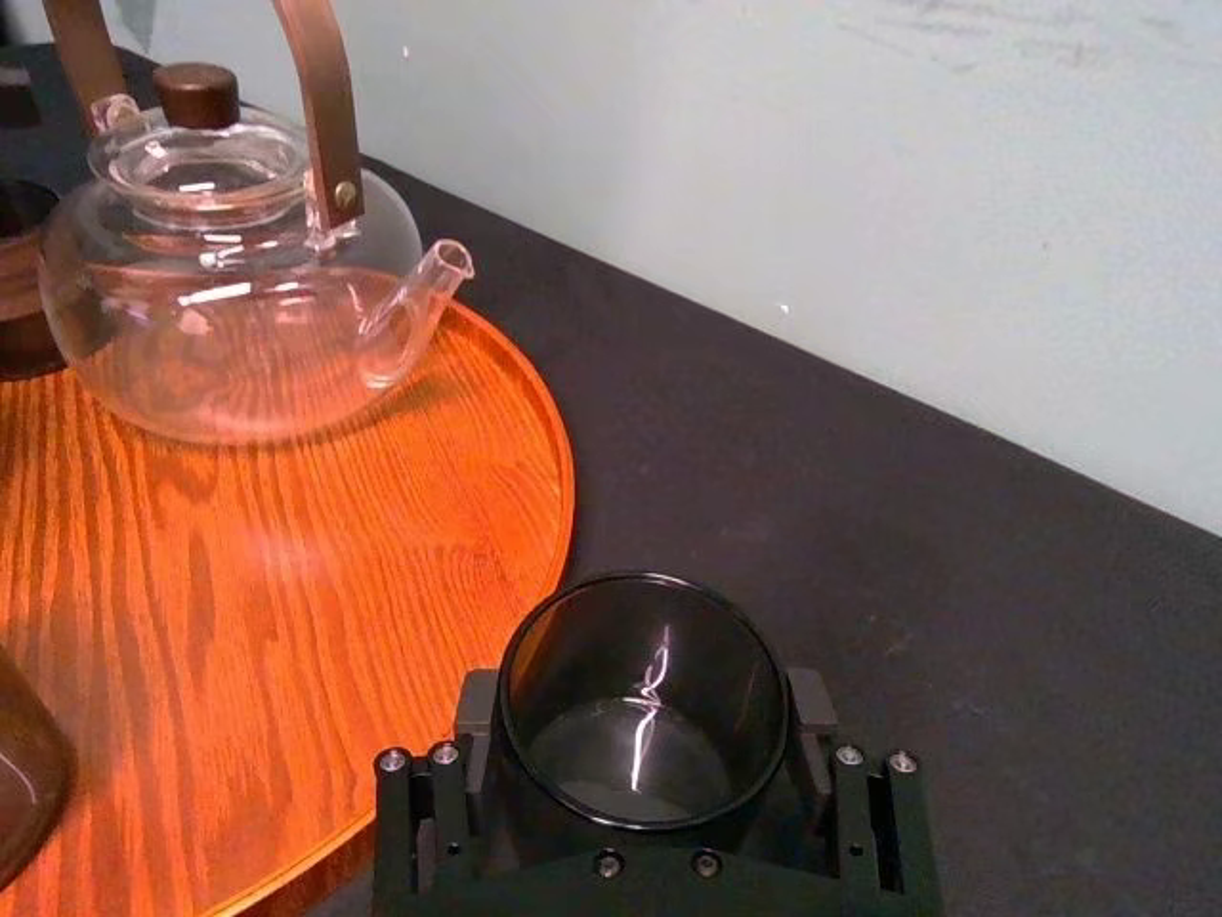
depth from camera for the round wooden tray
0.229 metres
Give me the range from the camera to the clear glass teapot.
0.257 metres
